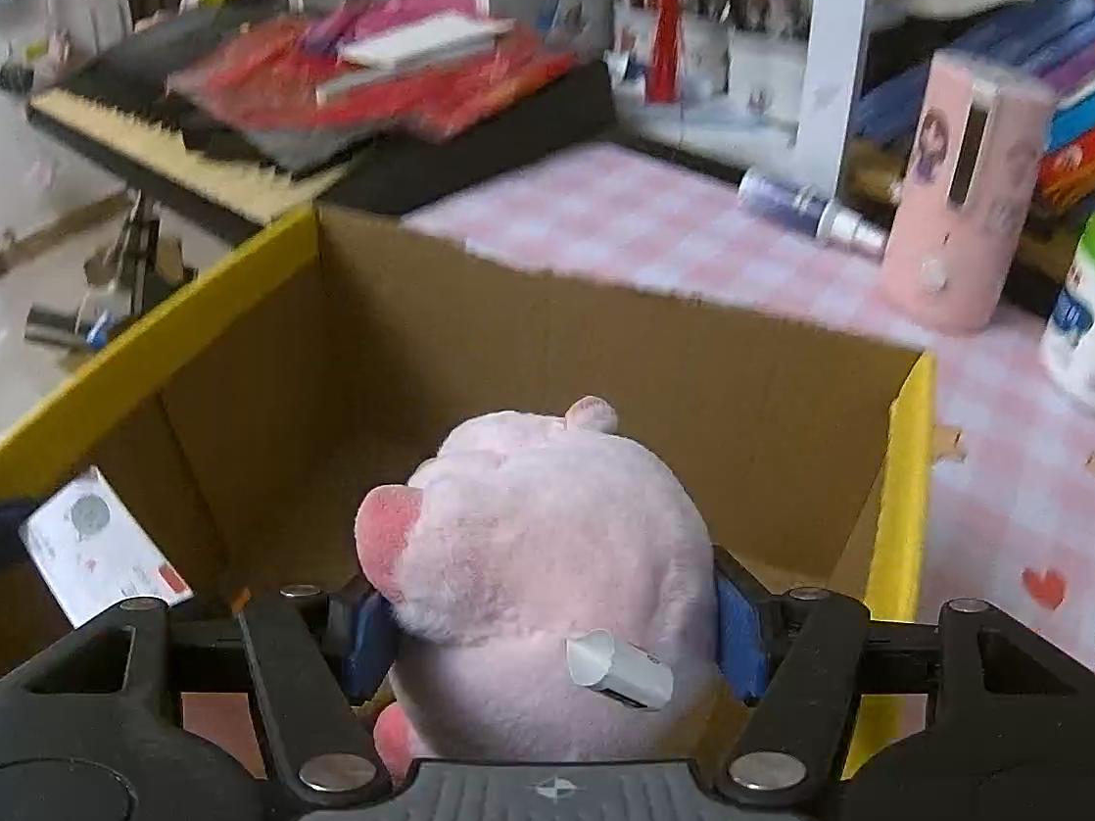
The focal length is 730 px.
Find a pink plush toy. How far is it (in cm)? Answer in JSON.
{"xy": [548, 539], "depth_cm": 11.0}
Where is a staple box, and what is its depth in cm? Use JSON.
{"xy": [98, 554], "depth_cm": 15.4}
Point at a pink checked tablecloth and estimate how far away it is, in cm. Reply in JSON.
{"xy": [1068, 480], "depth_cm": 31.9}
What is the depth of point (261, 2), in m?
1.009
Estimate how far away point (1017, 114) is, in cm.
32.8
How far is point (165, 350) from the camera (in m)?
0.226
